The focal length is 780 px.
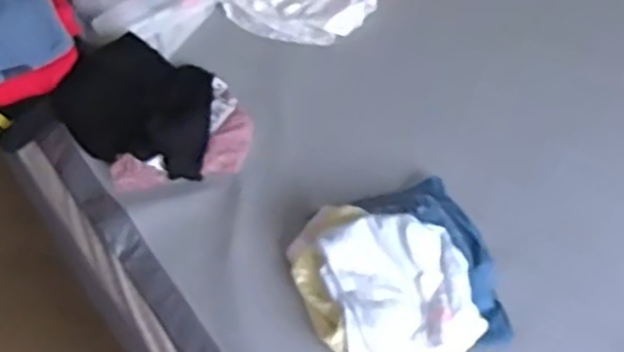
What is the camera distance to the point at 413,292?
1.124 metres

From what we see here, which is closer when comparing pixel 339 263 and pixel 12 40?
pixel 339 263

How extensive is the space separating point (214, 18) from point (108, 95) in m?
0.285

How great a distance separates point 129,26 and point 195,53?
0.138m

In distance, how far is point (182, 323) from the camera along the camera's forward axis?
3.833 ft

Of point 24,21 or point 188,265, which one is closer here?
point 188,265

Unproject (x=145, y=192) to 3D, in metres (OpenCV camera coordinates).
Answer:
(-0.282, 0.028, 1.312)

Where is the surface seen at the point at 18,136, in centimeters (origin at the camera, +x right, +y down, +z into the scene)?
(-54.7, -7.4, 144.0)

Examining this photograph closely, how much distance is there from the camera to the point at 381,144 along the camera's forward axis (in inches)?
55.32

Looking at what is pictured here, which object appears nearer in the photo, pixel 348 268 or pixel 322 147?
pixel 348 268

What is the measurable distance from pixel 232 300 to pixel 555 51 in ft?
2.556

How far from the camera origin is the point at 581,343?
1149 millimetres

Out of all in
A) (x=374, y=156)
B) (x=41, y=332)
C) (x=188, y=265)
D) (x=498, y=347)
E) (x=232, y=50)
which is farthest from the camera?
(x=41, y=332)

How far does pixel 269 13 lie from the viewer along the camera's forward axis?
1605 mm

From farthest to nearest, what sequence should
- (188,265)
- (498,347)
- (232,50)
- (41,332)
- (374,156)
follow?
(41,332), (232,50), (374,156), (188,265), (498,347)

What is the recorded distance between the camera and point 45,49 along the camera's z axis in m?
1.414

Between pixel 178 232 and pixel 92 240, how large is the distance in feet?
0.491

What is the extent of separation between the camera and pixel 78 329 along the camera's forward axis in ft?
5.908

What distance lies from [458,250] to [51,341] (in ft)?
3.564

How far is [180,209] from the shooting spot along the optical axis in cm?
130.1

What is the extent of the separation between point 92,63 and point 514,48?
81.9 cm

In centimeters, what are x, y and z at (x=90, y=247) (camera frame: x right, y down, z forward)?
(-36.8, 11.8, 129.0)

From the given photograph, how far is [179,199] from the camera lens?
131.5 cm
